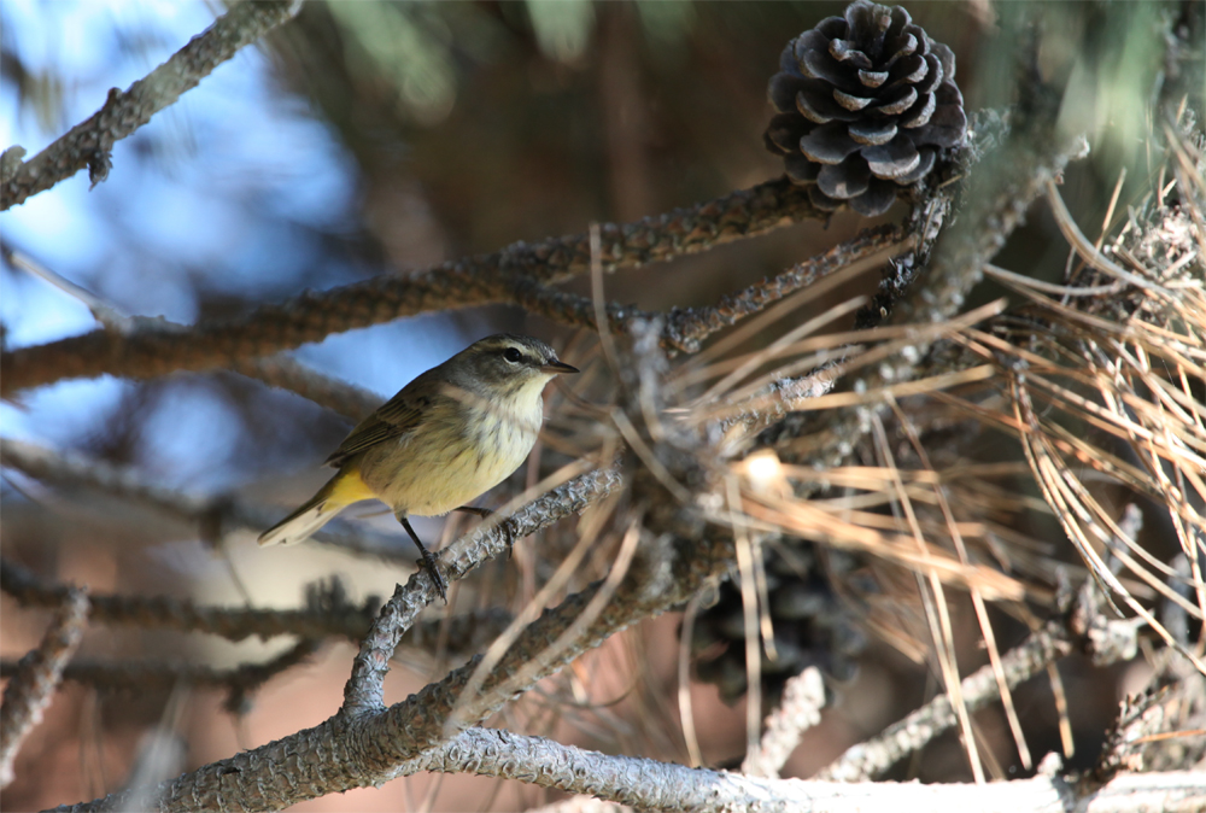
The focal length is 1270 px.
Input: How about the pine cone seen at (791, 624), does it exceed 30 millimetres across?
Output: yes
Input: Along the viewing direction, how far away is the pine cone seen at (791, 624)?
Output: 480 millimetres
